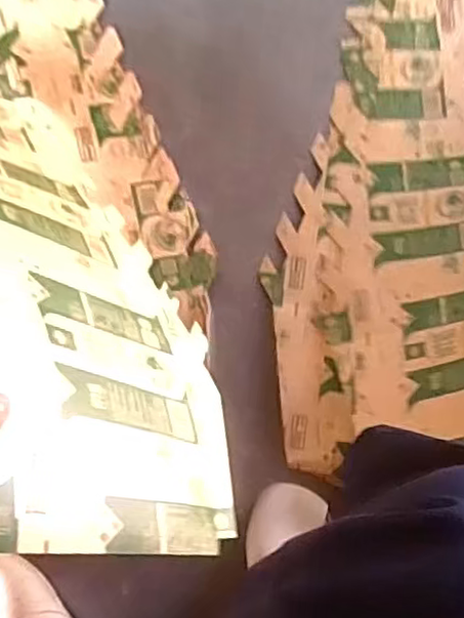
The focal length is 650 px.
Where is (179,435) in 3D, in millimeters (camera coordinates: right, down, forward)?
(-39, 96, 487)

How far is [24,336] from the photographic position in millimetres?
434

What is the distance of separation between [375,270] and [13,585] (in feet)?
1.581

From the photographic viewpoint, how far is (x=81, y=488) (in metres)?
0.394

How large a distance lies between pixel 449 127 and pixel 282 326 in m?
0.296

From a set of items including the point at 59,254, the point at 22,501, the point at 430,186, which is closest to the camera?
the point at 22,501

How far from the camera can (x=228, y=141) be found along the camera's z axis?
2.611 ft

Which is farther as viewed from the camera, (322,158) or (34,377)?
(322,158)

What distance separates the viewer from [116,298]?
54.7 centimetres

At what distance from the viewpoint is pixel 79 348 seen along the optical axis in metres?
0.465

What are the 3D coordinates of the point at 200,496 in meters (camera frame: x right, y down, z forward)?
(-0.023, 0.134, 0.453)

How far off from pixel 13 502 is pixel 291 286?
429 mm

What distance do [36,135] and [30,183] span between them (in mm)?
140

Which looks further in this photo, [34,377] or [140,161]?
[140,161]

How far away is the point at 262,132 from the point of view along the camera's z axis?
79.7 centimetres

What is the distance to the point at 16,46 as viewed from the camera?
79.3 centimetres

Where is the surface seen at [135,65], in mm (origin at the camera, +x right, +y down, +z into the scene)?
(-98, -251, 812)

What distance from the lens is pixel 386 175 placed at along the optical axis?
29.95 inches

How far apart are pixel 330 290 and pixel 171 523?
365 millimetres

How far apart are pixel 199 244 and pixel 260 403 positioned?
18.1cm

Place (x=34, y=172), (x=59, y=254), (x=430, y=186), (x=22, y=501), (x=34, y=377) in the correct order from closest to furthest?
(x=22, y=501) → (x=34, y=377) → (x=59, y=254) → (x=34, y=172) → (x=430, y=186)

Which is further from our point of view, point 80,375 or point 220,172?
point 220,172

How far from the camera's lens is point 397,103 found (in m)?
0.796
